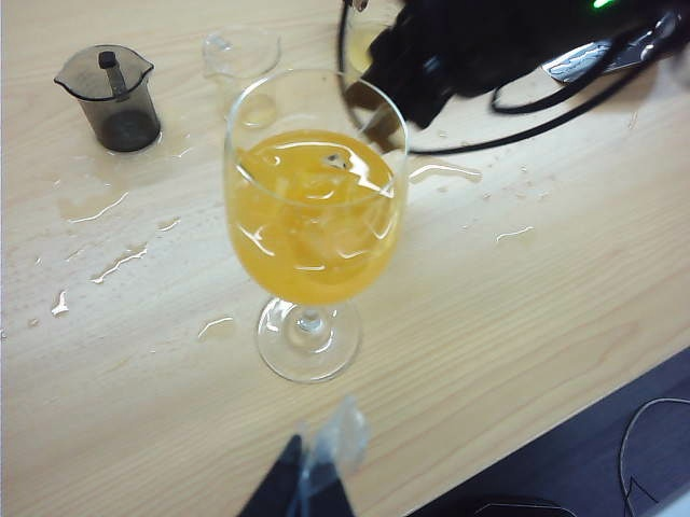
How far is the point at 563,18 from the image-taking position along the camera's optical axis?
0.222m

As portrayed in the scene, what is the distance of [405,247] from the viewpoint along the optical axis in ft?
1.264

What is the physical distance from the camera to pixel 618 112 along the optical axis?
47.9 centimetres

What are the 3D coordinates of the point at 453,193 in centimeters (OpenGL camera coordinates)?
(8.4, 5.6, -41.4)

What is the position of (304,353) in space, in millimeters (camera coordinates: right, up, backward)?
(-34, -65, -335)

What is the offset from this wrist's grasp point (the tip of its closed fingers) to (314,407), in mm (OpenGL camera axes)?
(-17, -59, -225)

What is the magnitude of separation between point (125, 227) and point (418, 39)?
25.2 centimetres

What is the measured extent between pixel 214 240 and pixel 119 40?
243 millimetres

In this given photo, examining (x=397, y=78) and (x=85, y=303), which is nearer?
(x=397, y=78)

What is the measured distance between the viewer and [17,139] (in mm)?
400

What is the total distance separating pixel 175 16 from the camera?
1.601ft

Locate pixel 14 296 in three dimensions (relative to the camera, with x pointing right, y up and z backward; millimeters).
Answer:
(-233, -25, -338)

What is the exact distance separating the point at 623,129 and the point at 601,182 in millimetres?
76

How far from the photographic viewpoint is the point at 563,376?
345mm

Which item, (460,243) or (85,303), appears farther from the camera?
(460,243)

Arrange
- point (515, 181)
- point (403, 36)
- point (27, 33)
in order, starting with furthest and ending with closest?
point (27, 33)
point (515, 181)
point (403, 36)

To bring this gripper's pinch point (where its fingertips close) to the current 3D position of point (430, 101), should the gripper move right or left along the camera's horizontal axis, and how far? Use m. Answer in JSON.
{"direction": "right", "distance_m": 0.052}

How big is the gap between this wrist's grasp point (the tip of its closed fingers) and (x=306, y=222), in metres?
0.093

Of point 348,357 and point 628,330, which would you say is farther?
point 628,330

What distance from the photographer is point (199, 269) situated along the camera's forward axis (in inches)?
14.17

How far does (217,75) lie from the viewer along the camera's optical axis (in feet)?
1.491

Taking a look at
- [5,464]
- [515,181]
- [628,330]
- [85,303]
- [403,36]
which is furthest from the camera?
[515,181]

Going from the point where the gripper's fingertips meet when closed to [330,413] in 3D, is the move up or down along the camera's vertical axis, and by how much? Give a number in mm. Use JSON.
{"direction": "down", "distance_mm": 62}

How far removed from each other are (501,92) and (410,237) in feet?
0.645

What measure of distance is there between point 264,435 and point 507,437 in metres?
0.157

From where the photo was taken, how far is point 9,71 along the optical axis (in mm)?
435

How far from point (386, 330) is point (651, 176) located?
29.1 cm
